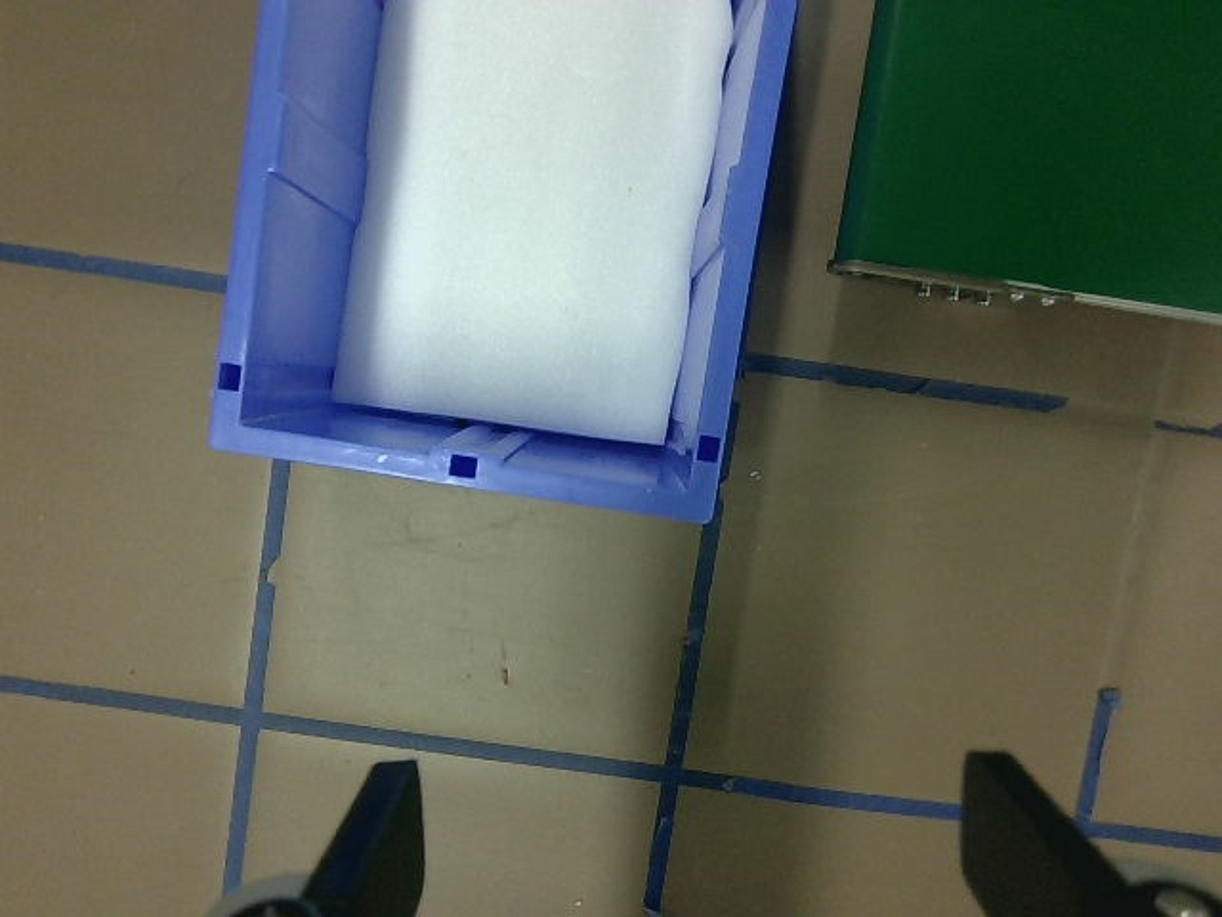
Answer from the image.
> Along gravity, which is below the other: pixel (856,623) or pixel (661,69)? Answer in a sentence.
Pixel (856,623) is lower.
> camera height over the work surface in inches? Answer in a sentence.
The camera is at 19.2 in.
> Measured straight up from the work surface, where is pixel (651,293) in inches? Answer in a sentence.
It's 1.3 in up.
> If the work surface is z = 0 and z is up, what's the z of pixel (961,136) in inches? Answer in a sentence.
Its height is 2.7 in.
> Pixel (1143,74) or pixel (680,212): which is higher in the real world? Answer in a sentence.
It's pixel (1143,74).
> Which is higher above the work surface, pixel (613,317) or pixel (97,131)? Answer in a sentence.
Pixel (613,317) is higher.
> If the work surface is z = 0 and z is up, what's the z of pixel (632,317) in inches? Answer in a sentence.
It's 1.3 in up.
